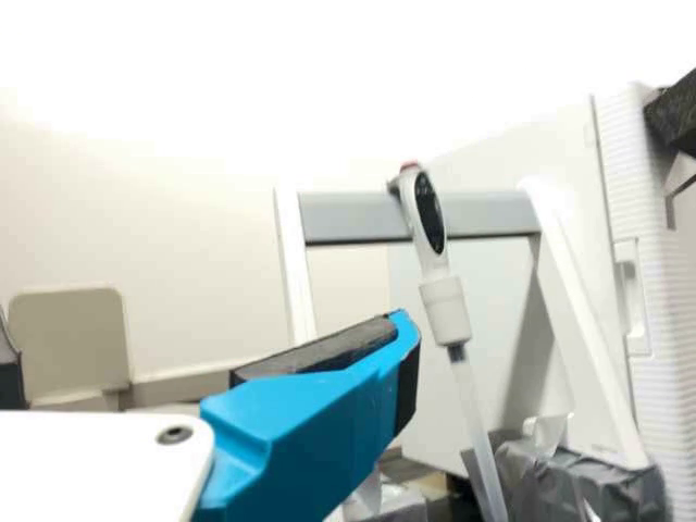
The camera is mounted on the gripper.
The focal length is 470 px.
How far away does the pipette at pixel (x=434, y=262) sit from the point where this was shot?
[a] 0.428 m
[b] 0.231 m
a

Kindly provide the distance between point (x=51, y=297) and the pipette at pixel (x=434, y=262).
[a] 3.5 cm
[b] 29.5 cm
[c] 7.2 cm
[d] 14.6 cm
b

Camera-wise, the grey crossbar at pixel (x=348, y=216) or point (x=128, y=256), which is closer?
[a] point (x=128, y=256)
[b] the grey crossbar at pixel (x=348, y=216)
b

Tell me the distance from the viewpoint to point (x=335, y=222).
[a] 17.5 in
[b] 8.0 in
a

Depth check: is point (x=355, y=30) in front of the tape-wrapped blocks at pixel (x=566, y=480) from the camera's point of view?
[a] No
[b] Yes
a

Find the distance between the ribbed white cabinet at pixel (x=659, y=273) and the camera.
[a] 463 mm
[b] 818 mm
a

